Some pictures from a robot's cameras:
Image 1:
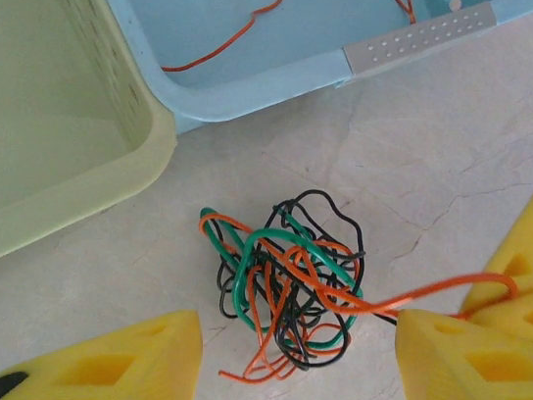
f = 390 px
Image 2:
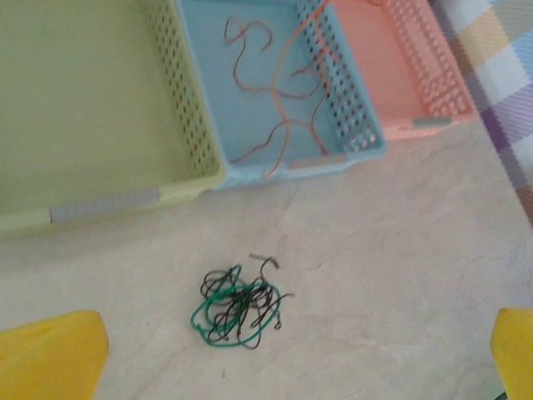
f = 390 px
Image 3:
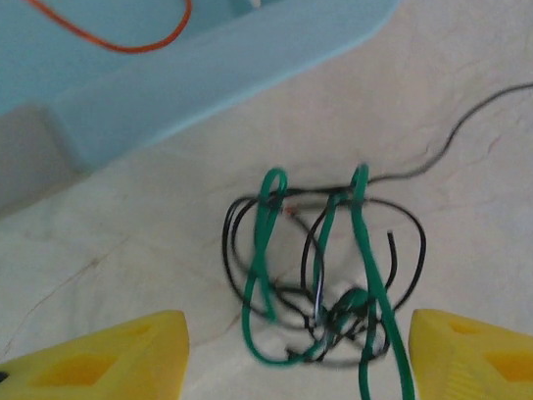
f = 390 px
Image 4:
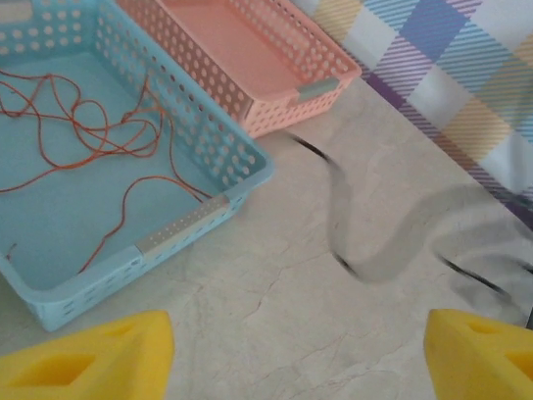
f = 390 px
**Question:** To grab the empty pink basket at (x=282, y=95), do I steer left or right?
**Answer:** Left

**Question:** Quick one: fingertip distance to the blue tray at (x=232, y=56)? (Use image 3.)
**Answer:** About 6.6 cm

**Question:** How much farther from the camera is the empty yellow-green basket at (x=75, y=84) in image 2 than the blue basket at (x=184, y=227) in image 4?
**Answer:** 13.2 cm

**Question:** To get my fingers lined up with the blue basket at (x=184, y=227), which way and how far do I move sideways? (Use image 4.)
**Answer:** 7.8 cm left

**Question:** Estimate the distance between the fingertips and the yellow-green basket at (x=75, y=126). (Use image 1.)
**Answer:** About 14.4 cm

